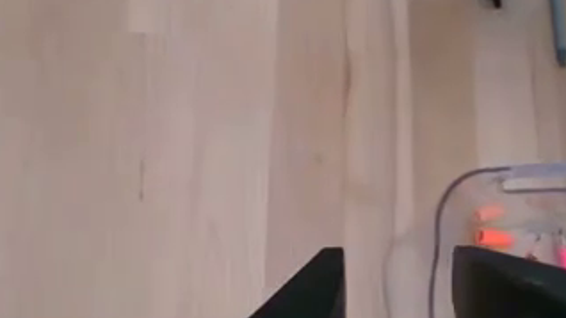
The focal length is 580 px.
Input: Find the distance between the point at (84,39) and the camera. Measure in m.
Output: approximately 0.372 m
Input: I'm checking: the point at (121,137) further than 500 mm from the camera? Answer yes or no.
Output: no
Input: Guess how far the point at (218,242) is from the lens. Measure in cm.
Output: approximately 34.7 cm
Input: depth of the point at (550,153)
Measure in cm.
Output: approximately 39.8 cm
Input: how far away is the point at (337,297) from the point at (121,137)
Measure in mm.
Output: approximately 292 mm
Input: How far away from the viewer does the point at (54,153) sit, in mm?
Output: approximately 349 mm
